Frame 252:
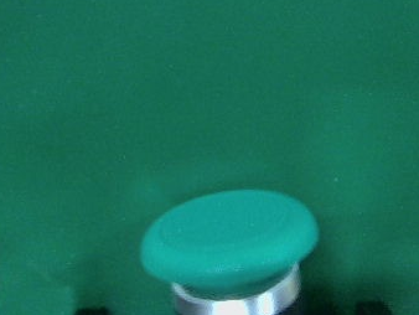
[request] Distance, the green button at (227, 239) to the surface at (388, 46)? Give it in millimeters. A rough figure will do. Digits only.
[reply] 60
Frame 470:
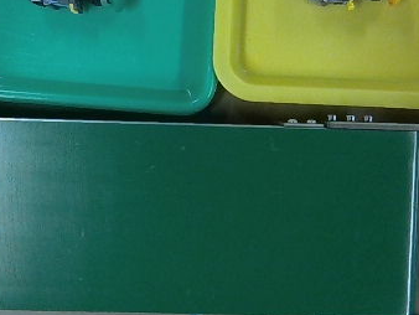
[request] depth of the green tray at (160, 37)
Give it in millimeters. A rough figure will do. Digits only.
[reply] 505
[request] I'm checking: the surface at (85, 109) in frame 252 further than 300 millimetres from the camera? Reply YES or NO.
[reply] NO.
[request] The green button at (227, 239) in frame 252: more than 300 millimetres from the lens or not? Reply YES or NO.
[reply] NO.
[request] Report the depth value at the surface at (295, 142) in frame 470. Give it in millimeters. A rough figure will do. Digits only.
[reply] 451
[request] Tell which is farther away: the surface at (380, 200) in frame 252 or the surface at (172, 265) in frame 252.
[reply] surface at (380, 200) in frame 252
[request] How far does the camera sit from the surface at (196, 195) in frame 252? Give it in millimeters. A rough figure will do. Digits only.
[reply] 141
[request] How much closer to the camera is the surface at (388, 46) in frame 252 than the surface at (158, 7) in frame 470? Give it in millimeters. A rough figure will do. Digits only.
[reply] 366
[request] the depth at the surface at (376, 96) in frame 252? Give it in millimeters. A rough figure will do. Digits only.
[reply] 139
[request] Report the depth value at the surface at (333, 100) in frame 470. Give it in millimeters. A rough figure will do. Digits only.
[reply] 491
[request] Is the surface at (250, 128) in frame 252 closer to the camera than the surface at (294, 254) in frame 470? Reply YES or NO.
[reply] YES.
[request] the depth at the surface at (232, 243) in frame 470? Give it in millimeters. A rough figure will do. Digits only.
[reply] 458
